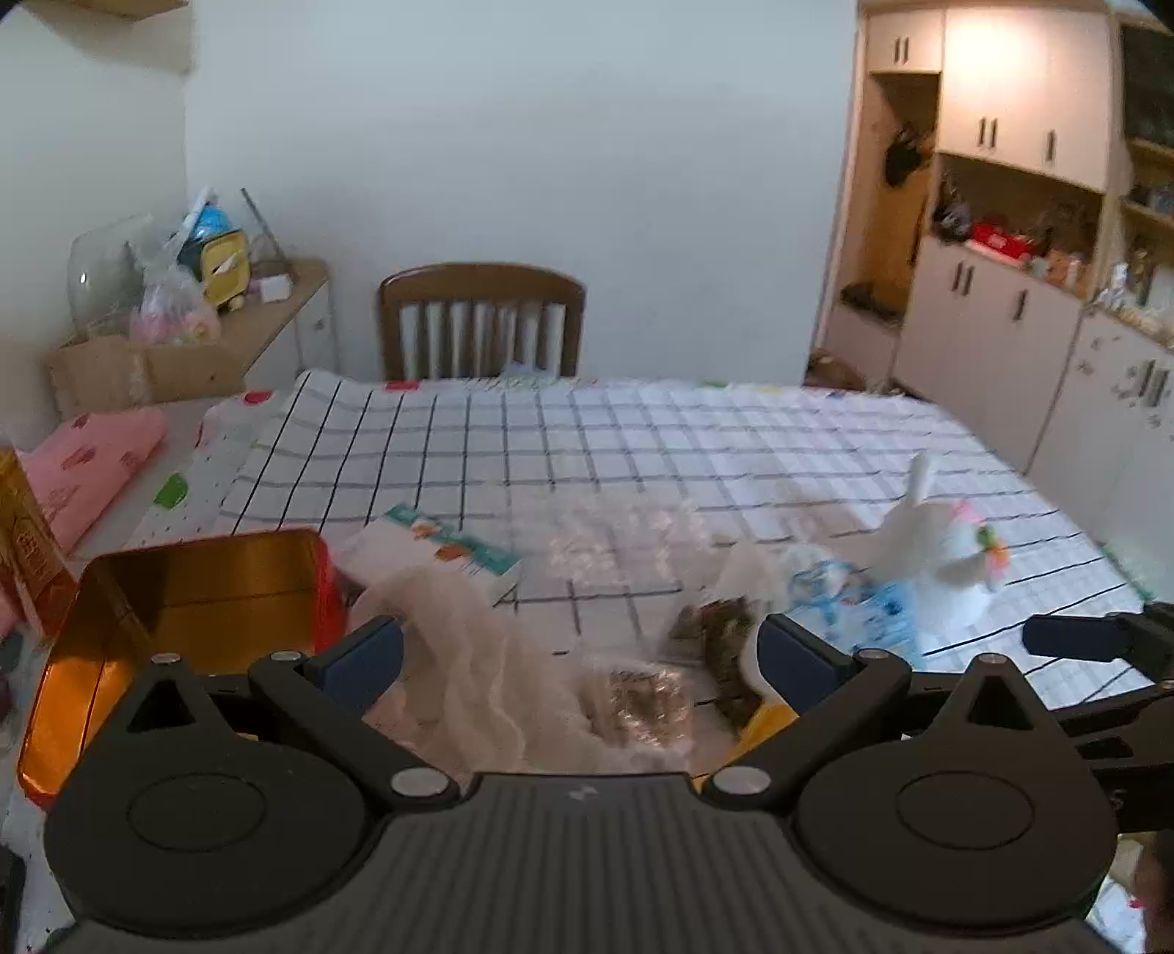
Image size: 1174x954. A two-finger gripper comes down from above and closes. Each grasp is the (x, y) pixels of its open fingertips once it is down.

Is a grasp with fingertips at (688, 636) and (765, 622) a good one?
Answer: No

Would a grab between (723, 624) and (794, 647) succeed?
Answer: No

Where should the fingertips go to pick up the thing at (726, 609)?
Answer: [[681, 606], [751, 630]]

